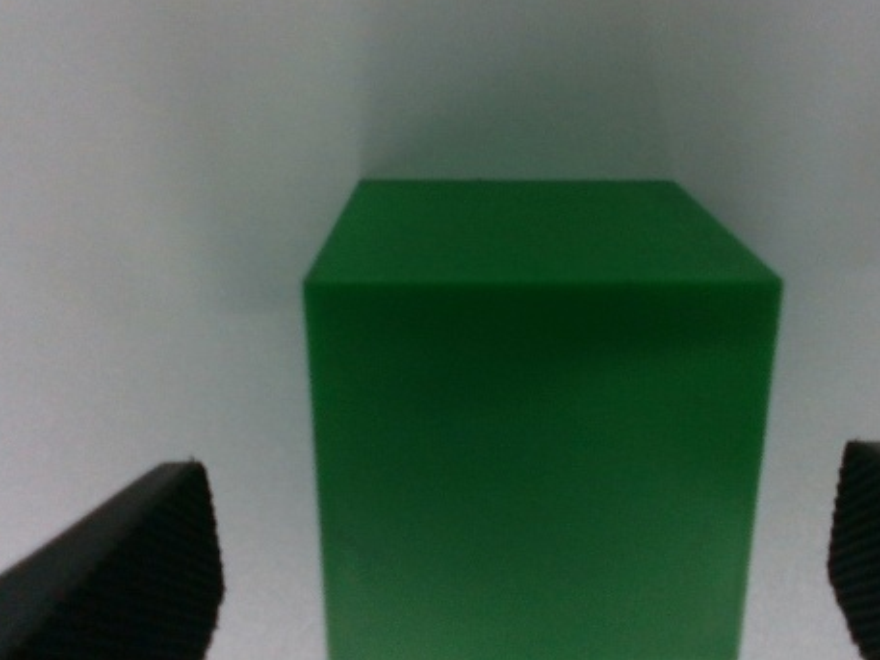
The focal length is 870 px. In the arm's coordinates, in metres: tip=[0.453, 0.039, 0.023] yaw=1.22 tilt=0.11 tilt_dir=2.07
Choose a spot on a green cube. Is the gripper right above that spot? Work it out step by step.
Green cube: at (543, 451)
Going straight down, the gripper lands at: (529, 524)
Error right in the image ≈ 0.002 m
Error up in the image ≈ 0.011 m
Image right, in the arm's axes = (cos(yaw), sin(yaw)) = (cos(1.22), sin(1.22)) = (0.344, 0.939)
Image up, in the arm's axes = (-sin(yaw), cos(yaw)) = (-0.939, 0.344)
Move = error right × image right + error up × image up = 0.002 × (0.344, 0.939) + 0.011 × (-0.939, 0.344) = (-0.010, 0.006) m
Goal = tip + move = (0.453, 0.039) + (-0.010, 0.006) = (0.443, 0.045) m
Length of the move = √((-0.010)² + 0.006²) = 0.012 m
Lined up (within 0.02 m)? 0.012 < 0.02, so yes
